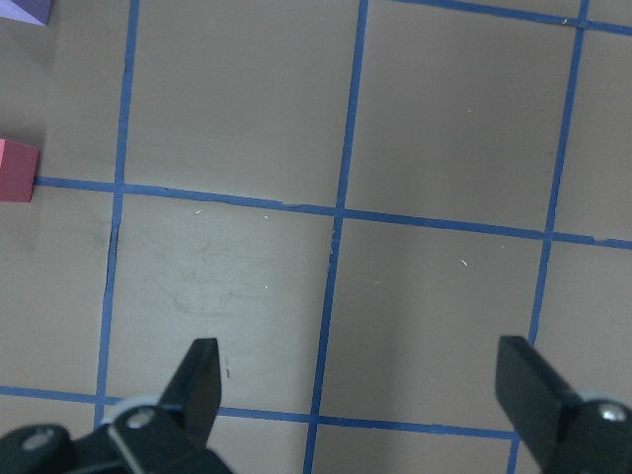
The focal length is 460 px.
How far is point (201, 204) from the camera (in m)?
0.503
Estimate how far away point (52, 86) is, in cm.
48.5
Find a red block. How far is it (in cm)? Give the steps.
Position in the image: (17, 171)
Opposite edges: (19, 143), (19, 201)
Size in pixels = 201 − 143 = 58 px
Real size ≈ 6.0 cm
Distance from the camera = focal length × real size / size in pixels = 460 × 6.0 / 58 = 47.6 cm
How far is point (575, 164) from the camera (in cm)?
51.8
